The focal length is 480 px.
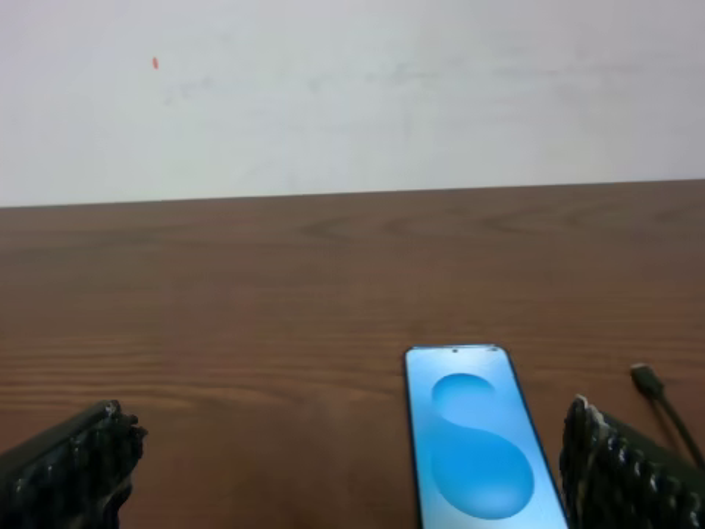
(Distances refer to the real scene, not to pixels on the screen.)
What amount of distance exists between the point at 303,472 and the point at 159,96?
0.459m

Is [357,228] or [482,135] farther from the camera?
[482,135]

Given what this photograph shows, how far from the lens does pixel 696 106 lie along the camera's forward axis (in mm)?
575

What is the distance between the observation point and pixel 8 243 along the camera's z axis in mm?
527

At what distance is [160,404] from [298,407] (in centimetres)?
9.4

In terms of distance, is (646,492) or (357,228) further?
(357,228)

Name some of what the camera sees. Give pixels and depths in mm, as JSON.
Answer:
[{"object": "pale wall", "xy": [350, 88], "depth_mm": 550}, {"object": "phone", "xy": [481, 450], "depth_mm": 271}]

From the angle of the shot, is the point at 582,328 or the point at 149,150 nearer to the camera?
the point at 582,328

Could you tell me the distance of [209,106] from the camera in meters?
0.555

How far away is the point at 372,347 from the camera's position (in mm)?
362

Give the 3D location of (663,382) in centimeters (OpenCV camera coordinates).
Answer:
(21.2, 8.1, 32.2)

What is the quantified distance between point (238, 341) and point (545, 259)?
11.76 inches

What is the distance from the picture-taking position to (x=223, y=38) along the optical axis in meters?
0.519

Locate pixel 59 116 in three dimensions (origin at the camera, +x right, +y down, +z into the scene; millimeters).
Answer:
(-344, -173, 556)

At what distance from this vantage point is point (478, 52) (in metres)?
0.534

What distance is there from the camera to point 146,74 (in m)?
0.535

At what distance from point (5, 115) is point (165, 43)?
216 mm

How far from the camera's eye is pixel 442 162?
0.599 m
